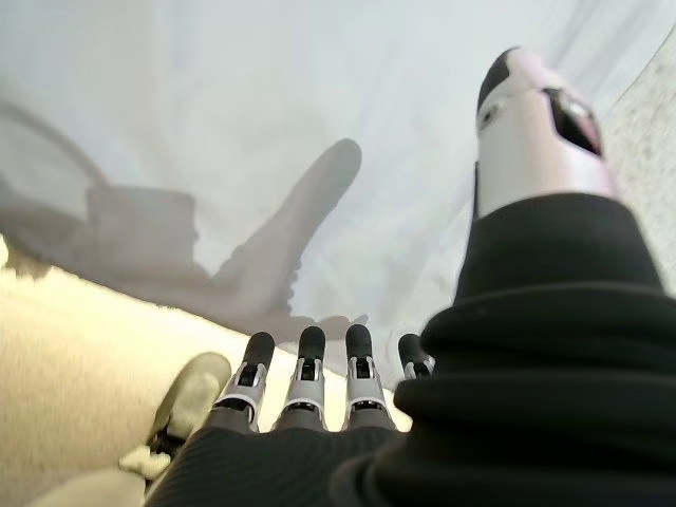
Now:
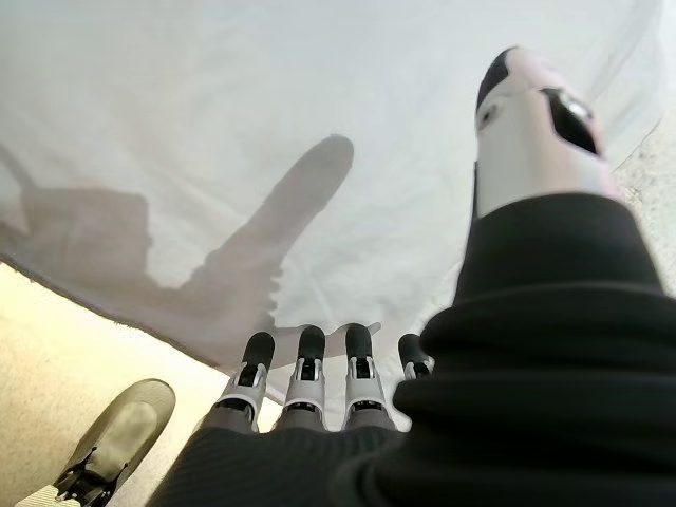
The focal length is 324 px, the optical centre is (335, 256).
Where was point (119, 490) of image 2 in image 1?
hidden
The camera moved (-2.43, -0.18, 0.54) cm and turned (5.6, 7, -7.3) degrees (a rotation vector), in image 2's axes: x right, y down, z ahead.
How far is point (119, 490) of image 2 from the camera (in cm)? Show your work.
Same point in image 1: hidden, so can't triangulate
Depth ≈ 34.1 cm
